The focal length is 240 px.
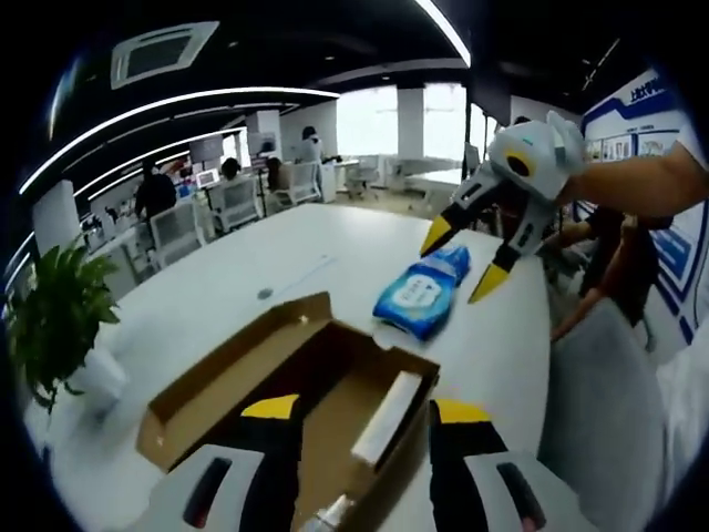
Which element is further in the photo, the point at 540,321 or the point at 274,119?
the point at 274,119

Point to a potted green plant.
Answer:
[55,310]

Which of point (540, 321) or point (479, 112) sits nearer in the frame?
point (540, 321)

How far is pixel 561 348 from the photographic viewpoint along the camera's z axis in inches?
12.53

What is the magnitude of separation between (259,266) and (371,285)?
0.34 m

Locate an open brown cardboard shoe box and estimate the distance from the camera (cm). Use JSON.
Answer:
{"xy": [227, 375], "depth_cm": 30.7}

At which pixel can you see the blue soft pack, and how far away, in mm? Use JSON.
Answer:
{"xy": [423, 293], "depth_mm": 431}

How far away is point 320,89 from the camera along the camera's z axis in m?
3.99

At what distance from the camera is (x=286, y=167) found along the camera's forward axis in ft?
8.64

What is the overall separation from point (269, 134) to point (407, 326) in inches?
156.39

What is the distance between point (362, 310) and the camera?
0.46 m

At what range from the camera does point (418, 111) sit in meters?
3.90

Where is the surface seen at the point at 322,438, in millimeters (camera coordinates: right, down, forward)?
(-54, 189, 246)

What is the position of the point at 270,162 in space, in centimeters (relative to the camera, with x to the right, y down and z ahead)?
(-134.1, -175.8, 274.8)

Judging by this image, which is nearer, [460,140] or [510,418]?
[510,418]

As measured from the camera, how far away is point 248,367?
12.41 inches

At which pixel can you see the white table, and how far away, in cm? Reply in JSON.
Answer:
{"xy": [277, 266], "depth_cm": 62.7}

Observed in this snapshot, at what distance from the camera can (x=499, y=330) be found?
0.39 metres

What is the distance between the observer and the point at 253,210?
235.2 cm

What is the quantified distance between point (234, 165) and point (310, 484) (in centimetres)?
255.0

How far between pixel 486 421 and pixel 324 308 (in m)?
0.27

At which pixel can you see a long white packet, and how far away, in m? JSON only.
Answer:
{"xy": [388, 419], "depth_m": 0.211}
